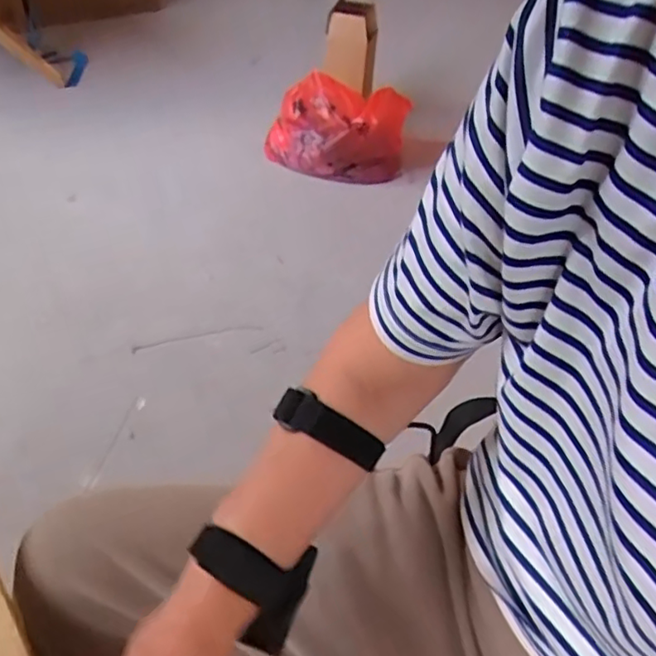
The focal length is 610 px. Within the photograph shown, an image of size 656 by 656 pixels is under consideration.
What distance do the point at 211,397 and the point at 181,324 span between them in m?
0.190

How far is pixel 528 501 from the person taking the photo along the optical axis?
1.013 ft

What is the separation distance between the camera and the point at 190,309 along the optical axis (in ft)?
4.437

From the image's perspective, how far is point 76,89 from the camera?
2030 mm

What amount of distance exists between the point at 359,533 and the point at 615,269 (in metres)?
0.278

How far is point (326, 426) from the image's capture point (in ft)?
1.223

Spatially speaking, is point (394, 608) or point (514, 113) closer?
point (514, 113)

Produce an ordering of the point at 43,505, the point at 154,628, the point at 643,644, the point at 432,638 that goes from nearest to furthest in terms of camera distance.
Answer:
the point at 643,644
the point at 154,628
the point at 432,638
the point at 43,505

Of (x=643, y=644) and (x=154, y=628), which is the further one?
(x=154, y=628)

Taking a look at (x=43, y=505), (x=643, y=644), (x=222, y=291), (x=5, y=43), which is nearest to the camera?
(x=643, y=644)

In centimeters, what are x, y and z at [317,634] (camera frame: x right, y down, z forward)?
(-0.7, 20.4, 40.8)

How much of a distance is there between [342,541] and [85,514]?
209 millimetres

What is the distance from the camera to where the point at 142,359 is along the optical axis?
1253 mm

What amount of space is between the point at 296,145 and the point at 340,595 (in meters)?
1.485

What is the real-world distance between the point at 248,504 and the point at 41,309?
1175 millimetres

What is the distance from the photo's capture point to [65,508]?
487mm

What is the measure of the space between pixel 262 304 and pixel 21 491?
602 millimetres

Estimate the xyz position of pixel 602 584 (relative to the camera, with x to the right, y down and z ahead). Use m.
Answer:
(0.118, 0.111, 0.265)

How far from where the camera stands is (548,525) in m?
0.298

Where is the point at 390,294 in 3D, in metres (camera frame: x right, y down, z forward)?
(0.034, -0.018, 0.336)

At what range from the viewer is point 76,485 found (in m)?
1.123

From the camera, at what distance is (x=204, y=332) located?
131.1cm

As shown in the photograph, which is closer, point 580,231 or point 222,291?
point 580,231
